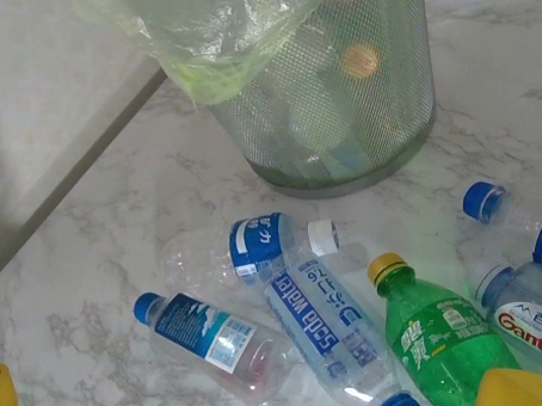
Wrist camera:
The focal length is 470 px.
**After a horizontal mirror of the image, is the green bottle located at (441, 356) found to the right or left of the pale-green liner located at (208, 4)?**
Left.

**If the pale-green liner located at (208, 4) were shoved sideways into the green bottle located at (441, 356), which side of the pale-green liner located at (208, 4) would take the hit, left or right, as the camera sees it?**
Right.

